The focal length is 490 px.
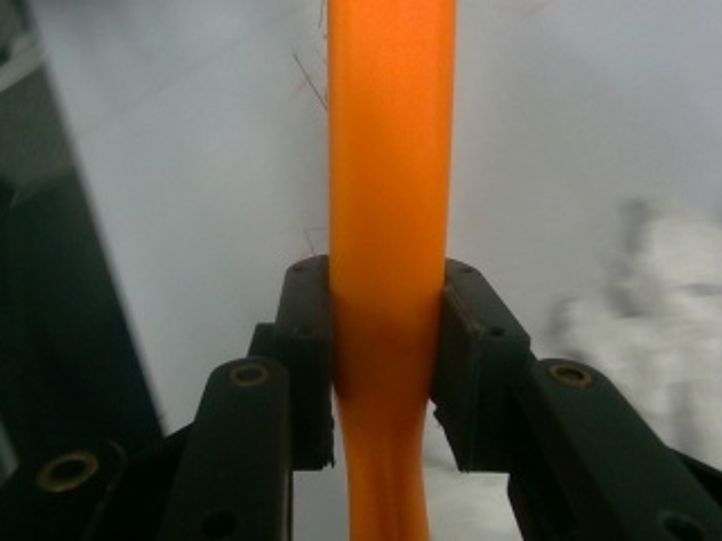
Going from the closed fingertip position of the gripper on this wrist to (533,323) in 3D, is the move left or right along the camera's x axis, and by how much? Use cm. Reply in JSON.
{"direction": "right", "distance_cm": 6.3}

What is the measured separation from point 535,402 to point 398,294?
0.029 metres

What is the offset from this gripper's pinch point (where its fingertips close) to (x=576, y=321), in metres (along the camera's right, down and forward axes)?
(0.078, 0.013, 0.075)

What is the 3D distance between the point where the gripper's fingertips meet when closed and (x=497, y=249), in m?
0.102

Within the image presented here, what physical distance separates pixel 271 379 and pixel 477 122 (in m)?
0.172

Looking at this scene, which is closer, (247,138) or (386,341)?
(386,341)

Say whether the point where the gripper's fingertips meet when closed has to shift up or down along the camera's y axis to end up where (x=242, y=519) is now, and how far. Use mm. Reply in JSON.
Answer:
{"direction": "down", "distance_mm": 18}

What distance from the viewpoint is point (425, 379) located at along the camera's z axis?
0.310 ft

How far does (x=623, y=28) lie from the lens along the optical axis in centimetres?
20.6

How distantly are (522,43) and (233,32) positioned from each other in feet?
0.445

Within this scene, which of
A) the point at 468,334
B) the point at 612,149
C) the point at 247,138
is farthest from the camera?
the point at 247,138

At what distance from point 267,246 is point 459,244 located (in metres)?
0.083

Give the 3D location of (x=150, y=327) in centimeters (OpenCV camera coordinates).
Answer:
(-9.7, 2.7, 22.1)

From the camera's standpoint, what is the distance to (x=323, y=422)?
3.11 inches

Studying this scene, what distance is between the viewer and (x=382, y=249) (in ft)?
0.283

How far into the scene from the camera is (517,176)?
20.3 cm

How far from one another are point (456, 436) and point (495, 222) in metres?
0.133

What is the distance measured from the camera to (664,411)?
179 millimetres

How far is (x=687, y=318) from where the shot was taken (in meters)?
0.177

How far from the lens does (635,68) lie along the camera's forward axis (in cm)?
20.2

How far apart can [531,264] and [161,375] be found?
0.541 feet

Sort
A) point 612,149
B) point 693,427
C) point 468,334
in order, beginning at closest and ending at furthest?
1. point 468,334
2. point 693,427
3. point 612,149

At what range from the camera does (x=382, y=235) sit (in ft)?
0.282

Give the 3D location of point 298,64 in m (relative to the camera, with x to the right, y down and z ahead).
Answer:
(-0.029, -0.097, 0.229)

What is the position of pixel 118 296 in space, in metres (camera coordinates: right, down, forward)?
(-0.120, 0.013, 0.236)

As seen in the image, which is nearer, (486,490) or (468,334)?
(468,334)

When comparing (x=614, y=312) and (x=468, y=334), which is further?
(x=614, y=312)
